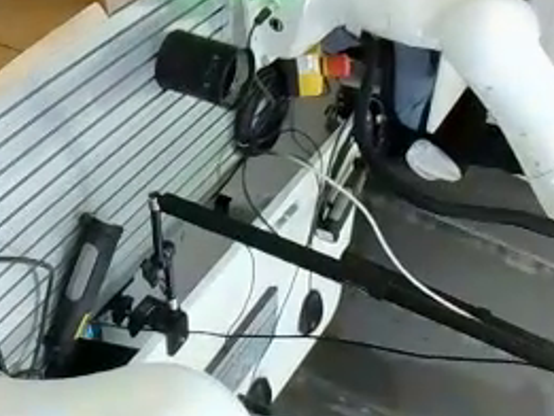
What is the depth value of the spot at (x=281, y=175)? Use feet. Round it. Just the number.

4

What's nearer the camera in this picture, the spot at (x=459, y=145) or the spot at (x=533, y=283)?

spot at (x=459, y=145)

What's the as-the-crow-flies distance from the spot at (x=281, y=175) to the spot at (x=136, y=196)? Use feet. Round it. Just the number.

1

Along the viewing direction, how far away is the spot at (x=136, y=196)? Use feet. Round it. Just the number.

3

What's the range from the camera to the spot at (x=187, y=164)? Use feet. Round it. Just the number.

4

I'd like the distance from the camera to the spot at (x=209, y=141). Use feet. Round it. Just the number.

4

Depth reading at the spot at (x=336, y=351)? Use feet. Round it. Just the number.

11

